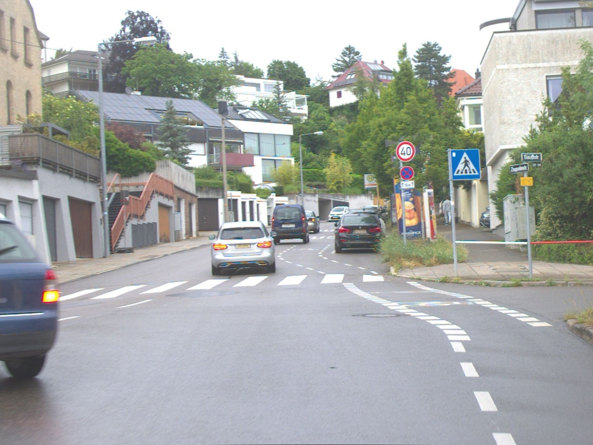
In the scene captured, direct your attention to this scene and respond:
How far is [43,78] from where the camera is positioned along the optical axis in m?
60.6

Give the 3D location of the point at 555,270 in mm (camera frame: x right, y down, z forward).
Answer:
(6437, 1184, 31460)

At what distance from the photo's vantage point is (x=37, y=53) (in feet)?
199

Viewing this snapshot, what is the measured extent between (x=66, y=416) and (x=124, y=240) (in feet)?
147

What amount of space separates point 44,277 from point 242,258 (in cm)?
2429

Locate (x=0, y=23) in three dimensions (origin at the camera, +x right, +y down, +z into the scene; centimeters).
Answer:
(-1273, -853, 5482)

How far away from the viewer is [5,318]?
9.62 metres

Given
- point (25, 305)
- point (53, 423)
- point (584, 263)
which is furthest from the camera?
point (584, 263)

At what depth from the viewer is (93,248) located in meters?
49.7

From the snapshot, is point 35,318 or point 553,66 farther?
point 553,66

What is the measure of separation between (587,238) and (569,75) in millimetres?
12882

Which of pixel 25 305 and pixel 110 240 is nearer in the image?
pixel 25 305

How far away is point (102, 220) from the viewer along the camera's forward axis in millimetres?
51238

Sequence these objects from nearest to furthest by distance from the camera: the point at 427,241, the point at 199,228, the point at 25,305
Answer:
1. the point at 25,305
2. the point at 427,241
3. the point at 199,228

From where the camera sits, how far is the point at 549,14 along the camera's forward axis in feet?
157

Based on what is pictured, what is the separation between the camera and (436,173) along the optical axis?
3936 cm

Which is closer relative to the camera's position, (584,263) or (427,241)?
(584,263)

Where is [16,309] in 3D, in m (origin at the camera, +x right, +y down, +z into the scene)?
(-2.13, 0.66, 9.68)

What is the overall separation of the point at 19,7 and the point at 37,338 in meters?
49.9

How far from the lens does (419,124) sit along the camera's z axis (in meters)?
40.5

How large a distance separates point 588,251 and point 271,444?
1031 inches

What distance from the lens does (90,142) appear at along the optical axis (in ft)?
163

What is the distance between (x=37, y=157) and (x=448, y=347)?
1233 inches
